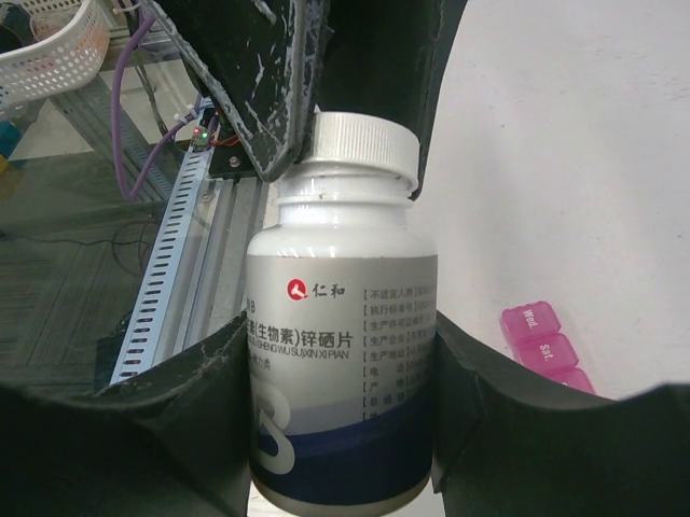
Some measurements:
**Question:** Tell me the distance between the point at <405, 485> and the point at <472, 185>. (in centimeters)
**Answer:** Roughly 38.3 cm in a straight line.

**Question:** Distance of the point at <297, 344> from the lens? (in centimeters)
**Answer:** The camera is 9.2 cm from the point at <297, 344>.

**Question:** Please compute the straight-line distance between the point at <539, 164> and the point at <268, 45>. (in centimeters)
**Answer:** 41.6 cm

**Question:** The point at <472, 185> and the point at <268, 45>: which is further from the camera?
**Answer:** It would be the point at <472, 185>.

